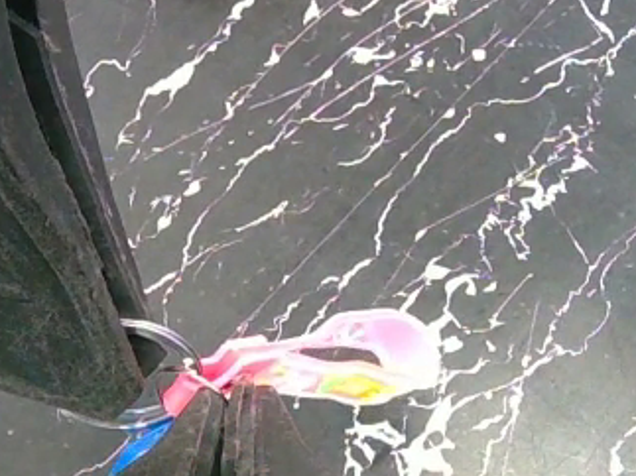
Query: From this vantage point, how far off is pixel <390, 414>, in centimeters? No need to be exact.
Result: 32
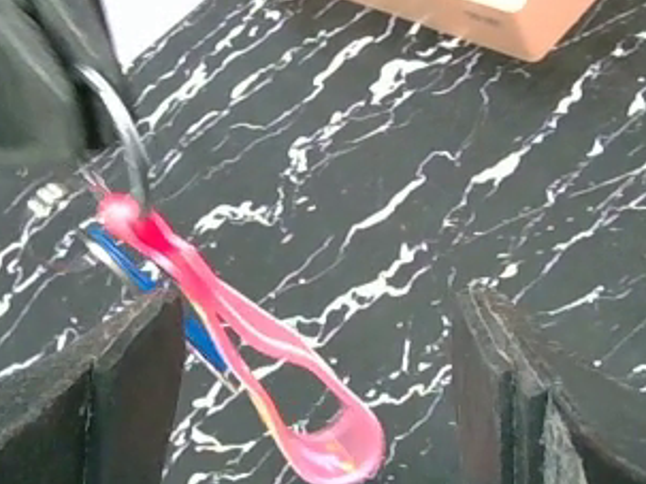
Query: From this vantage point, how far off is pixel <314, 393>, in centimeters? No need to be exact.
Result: 43
